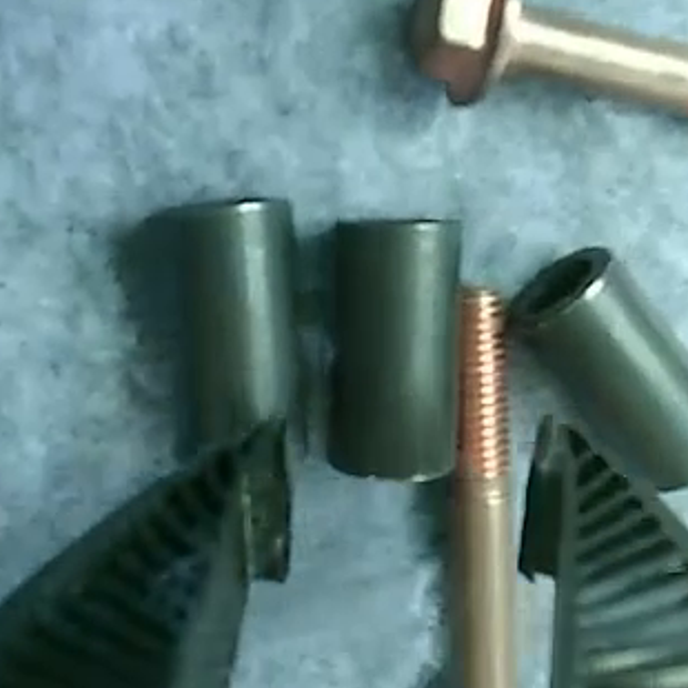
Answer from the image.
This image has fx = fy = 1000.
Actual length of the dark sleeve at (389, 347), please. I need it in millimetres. 34 millimetres end to end.
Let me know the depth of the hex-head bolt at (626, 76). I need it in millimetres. About 137 millimetres from the camera.
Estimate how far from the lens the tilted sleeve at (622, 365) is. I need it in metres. The depth is 0.137 metres.
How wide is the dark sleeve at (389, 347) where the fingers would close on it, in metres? Close to 0.017 metres.
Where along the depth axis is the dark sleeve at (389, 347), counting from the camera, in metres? 0.128 metres from the camera.
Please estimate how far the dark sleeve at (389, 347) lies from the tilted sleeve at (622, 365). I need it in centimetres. It comes to 3.3 centimetres.
